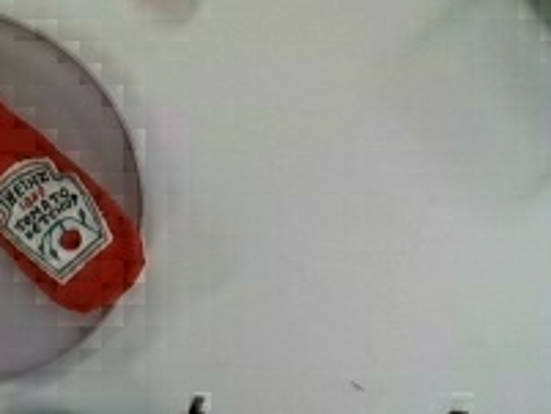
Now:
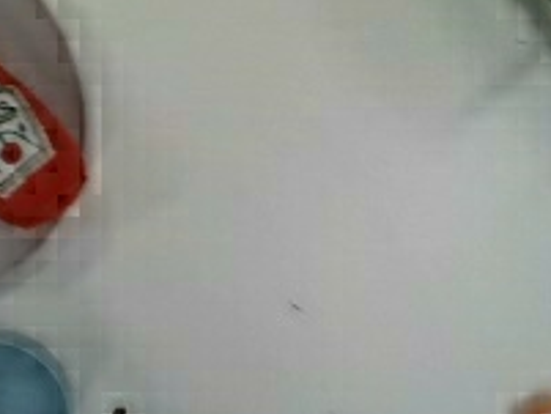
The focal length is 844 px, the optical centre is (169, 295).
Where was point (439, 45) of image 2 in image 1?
out of view
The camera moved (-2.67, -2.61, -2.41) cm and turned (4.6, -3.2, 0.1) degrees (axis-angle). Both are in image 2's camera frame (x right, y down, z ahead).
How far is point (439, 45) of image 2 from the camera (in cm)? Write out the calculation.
Match in image 1: out of view, so can't triangulate
Depth by eye ≈ 57.1 cm
